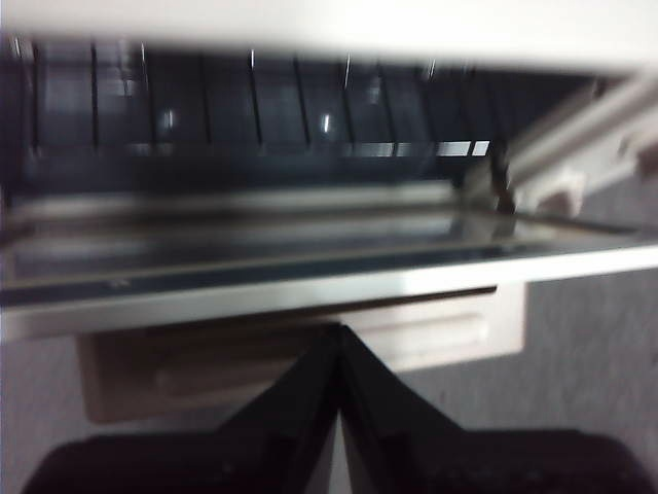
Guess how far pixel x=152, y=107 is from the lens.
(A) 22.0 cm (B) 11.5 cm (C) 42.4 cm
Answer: A
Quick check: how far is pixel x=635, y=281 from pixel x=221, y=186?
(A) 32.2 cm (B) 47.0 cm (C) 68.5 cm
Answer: A
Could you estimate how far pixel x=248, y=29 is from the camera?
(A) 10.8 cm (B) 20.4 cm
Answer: A
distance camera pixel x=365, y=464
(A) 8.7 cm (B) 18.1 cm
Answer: A
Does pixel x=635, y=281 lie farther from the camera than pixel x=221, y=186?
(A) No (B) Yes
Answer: B
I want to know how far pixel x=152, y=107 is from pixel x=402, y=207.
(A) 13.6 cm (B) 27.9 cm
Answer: A
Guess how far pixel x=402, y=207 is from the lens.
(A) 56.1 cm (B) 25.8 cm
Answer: B
